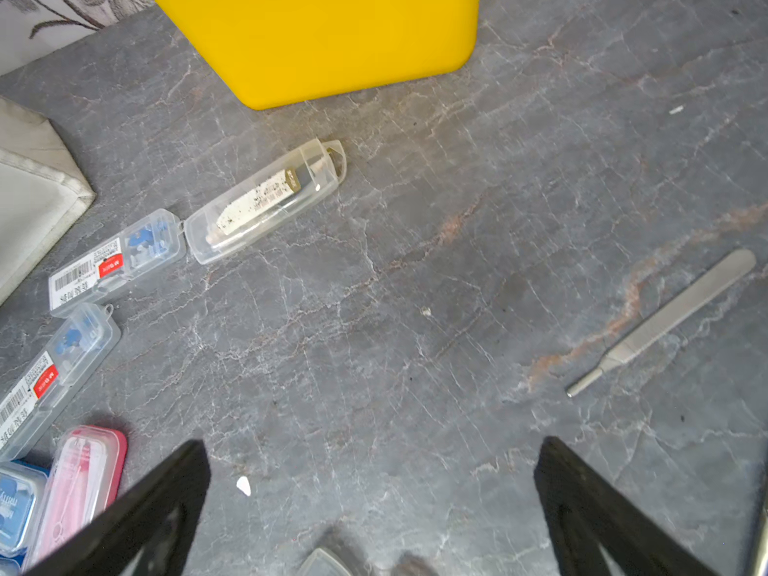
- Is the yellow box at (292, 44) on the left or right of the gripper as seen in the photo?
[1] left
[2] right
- 1
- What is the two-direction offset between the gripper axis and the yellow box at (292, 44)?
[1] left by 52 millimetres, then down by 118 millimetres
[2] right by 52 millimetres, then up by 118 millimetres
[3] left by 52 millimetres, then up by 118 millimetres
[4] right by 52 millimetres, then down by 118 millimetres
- 3
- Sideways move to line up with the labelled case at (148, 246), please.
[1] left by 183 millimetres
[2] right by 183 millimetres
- 1
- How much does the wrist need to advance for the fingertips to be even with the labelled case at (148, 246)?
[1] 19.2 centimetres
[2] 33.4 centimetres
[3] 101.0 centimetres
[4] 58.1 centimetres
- 1
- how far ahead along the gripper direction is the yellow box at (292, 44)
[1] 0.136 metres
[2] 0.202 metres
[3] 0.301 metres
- 2
